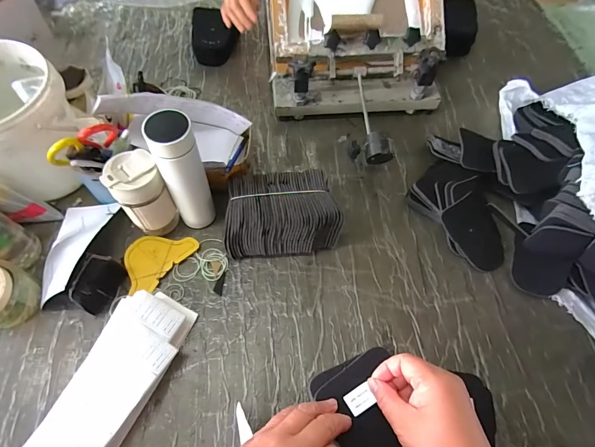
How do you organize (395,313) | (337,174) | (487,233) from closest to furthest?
(395,313) < (487,233) < (337,174)

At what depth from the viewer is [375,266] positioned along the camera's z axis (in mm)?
604

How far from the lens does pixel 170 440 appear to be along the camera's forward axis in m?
0.450

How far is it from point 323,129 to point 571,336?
586 millimetres

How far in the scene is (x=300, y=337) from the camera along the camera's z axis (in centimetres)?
53.6

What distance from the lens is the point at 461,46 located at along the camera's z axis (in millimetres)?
877

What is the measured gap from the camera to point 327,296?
0.572m

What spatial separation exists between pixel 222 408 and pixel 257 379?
6.5 centimetres

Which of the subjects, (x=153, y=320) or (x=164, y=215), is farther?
(x=164, y=215)

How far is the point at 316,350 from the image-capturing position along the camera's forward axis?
527mm

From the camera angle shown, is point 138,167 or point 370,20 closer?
point 138,167

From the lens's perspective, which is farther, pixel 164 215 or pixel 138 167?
pixel 164 215

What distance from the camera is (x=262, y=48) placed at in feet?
2.798

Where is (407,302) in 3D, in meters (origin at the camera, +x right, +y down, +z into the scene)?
(0.188, 0.135, 0.574)

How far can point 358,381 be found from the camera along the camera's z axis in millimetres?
341

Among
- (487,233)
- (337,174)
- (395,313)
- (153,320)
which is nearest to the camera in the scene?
(153,320)

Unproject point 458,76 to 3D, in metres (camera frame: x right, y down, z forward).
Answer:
(0.394, -0.361, 0.852)

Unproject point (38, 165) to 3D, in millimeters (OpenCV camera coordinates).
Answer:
(-424, -95, 533)

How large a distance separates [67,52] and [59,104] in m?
0.384

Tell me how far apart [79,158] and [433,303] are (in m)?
0.617

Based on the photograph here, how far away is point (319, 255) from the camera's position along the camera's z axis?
609 mm

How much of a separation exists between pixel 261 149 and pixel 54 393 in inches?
21.84

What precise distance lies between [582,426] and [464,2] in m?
0.951
